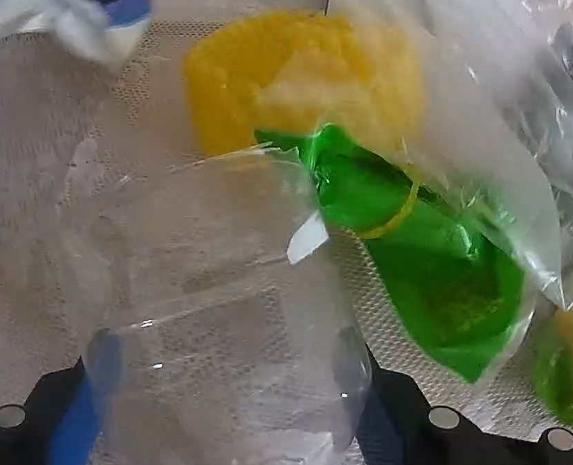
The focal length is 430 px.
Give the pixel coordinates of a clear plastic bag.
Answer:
(469, 50)

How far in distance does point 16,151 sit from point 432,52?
17.0 cm

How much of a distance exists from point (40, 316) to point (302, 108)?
0.111m

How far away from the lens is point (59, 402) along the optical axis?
77 millimetres

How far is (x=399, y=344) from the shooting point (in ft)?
0.464

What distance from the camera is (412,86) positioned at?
0.371 feet

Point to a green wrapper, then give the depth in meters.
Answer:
(434,257), 0.116 meters

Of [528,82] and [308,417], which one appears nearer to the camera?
[308,417]

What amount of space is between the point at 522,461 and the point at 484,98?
0.098m

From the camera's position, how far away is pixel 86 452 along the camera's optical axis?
0.082 metres

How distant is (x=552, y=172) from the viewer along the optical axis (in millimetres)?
118

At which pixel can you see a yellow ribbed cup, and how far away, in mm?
[296,77], 112 mm

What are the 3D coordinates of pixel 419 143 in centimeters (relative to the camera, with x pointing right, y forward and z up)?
(3.8, 11.5, 2.5)

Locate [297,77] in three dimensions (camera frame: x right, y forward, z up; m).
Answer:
(0.004, 0.111, 0.042)

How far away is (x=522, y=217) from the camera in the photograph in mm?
110

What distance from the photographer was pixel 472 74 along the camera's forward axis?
11.6 centimetres

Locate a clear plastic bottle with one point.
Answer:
(234, 395)

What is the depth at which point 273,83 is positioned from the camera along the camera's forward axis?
0.113 meters

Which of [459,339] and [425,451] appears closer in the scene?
[425,451]

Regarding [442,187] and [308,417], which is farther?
[442,187]

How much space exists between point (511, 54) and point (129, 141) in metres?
0.152
